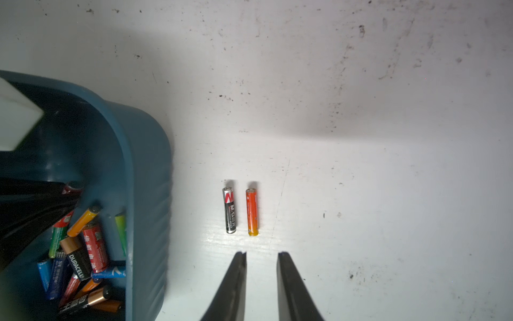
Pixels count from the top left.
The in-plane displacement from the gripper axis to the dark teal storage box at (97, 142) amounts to 164 millimeters to the left and 21 millimeters up.
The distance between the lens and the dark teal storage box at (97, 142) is 184 millimeters.
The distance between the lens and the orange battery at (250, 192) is 170 millimeters.
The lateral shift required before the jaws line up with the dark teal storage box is 164 millimeters to the left.
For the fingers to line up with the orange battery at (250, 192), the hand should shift 7 millimeters to the left.
